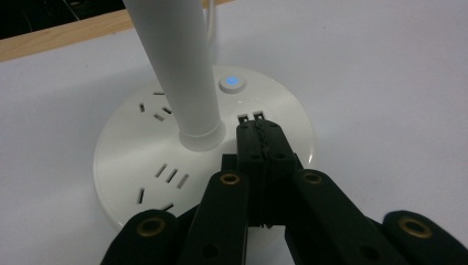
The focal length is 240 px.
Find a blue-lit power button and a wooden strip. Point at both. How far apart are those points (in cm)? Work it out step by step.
Blue-lit power button: at (233, 83), depth ≈ 14.5 cm
Wooden strip: at (27, 44), depth ≈ 27.8 cm
Offset across the image ≈ 25.2 cm
Depth offset = 27.8 − 14.5 = 13.3 cm
Distance = √(offset across the image² + depth offset²) = √(25.2² + 13.3²) = 28.5 cm
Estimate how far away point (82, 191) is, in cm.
14.4
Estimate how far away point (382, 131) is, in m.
0.155
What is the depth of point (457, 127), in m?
0.153
